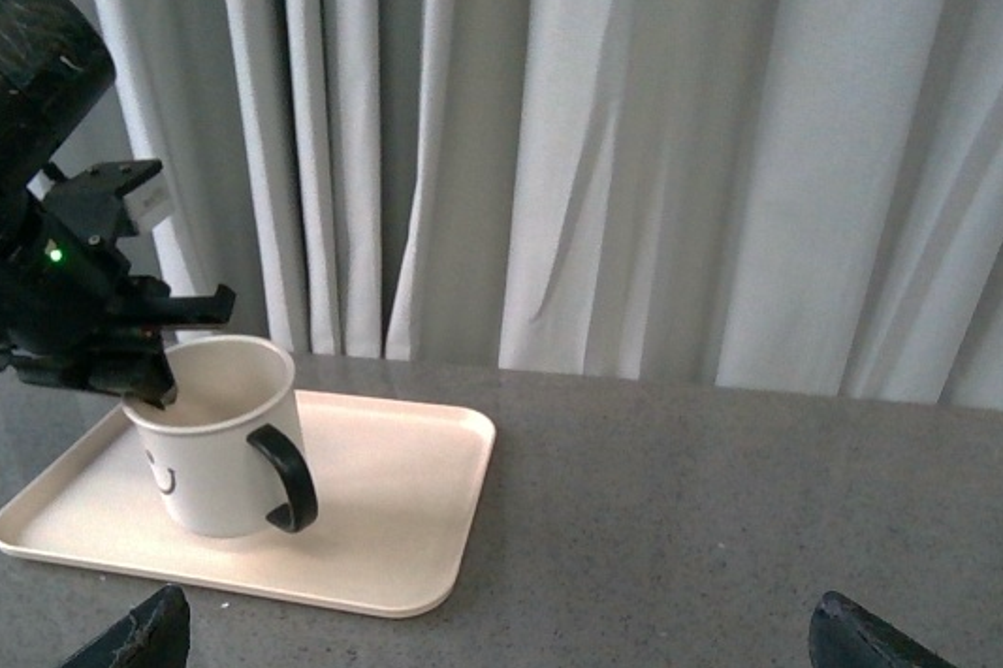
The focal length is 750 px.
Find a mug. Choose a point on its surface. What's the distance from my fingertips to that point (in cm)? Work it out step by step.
Where the fingertips would meet: at (497, 612), depth ≈ 10.0 cm
Mug: at (222, 448), depth ≈ 40.9 cm
Ahead = object depth - fingertip depth = 40.9 - 10.0 = 30.9 cm
Right of the fingertips ≈ -12.6 cm
Down from the fingertips ≈ -2.0 cm
Straight-line distance = √(ahead² + right² + down²) = √(30.9² + (-12.6)² + (-2.0)²) = 33.4 cm
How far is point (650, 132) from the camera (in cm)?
53.9
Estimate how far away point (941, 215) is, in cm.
52.2
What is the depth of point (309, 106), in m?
0.578
